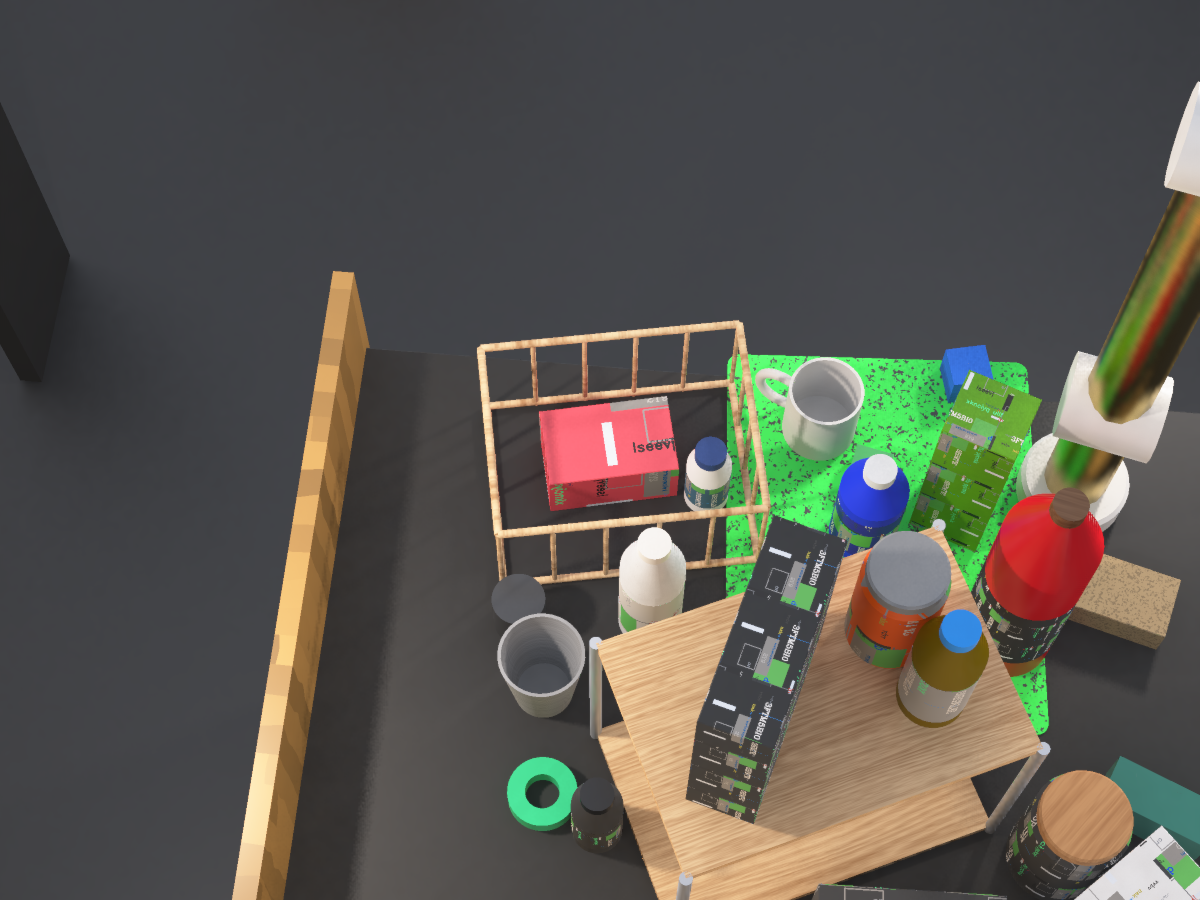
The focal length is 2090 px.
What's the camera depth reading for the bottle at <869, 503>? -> Its depth is about 191 centimeters.
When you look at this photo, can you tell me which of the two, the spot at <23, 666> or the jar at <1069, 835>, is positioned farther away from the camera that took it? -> The spot at <23, 666> is more distant.
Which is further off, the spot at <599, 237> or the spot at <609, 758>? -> The spot at <599, 237> is the farther one.
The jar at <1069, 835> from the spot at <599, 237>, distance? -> Looks like 167 centimeters.
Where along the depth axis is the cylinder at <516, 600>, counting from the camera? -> Close to 194 centimeters.
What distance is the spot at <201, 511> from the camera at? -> 305 centimeters from the camera.
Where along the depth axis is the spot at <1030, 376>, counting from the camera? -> That's 314 centimeters.
